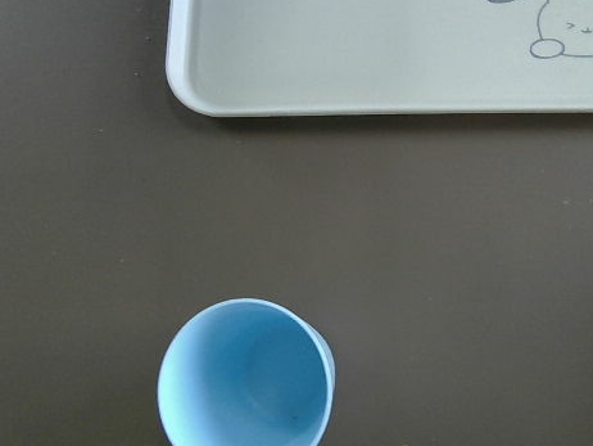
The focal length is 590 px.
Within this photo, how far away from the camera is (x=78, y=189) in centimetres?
37.8

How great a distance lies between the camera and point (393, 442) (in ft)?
1.049

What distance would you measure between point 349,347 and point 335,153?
0.112 m

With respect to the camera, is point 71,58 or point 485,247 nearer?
point 485,247

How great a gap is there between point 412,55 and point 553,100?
86 mm

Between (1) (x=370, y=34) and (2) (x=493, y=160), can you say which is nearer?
(2) (x=493, y=160)

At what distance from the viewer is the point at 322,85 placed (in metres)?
0.357

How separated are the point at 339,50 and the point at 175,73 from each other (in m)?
0.102

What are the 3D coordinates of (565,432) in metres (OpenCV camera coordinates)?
(0.140, 0.110, 0.303)

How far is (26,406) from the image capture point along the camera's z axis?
1.192 feet

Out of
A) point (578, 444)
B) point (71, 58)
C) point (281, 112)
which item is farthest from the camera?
point (71, 58)

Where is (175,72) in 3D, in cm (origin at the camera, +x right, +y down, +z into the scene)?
(-7.4, -9.2, 36.8)

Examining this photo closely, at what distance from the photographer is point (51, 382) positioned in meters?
0.363

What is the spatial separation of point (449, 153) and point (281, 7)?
0.460 feet

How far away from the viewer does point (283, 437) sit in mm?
308

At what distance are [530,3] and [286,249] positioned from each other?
20.5cm

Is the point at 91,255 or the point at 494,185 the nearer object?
the point at 494,185

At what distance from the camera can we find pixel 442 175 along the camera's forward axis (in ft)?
1.101

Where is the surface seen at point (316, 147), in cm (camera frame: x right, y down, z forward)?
(1.2, -4.5, 35.3)

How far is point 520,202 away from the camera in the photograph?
1.066ft

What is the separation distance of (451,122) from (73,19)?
0.834 feet

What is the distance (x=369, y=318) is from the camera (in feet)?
1.089

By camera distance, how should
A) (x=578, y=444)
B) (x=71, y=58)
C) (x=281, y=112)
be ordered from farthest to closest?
(x=71, y=58) > (x=281, y=112) > (x=578, y=444)
